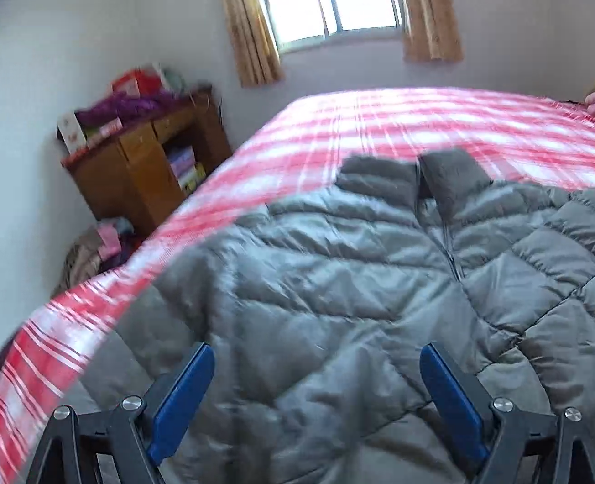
As for point (x=182, y=118) and the grey puffer jacket at (x=404, y=299), the farther away is point (x=182, y=118).
The camera sees point (x=384, y=103) at a depth of 86.4 centimeters.
Point (x=332, y=107) and the grey puffer jacket at (x=404, y=299) sit about 91.0 centimeters from each other.
Checking point (x=332, y=107) against point (x=458, y=314), the farther from the camera turns out to be point (x=332, y=107).
Point (x=185, y=93) has a depth from the camera of 179.1 centimeters.
Point (x=403, y=226) appears at a camera distance of 28.1 centimeters.
Relative to the camera, point (x=185, y=295) sits at a depth of 23.8 centimeters.
